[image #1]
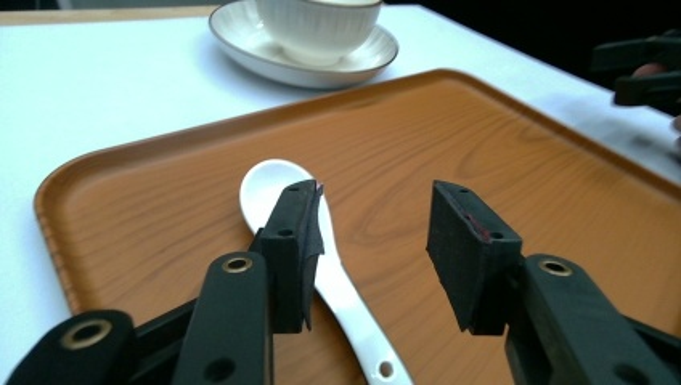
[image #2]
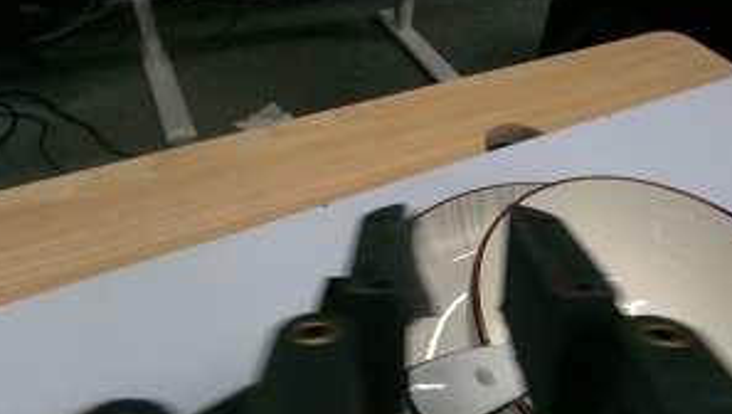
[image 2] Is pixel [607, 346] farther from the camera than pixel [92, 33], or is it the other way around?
Pixel [92, 33]

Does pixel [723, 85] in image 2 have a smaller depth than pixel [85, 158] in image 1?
No

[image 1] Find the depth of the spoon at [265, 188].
About 18.7 centimeters

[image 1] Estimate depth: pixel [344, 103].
About 29.7 centimeters

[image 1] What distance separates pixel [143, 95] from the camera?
About 26.1 centimeters

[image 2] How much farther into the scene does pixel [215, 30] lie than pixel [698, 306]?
About 151.1 centimeters

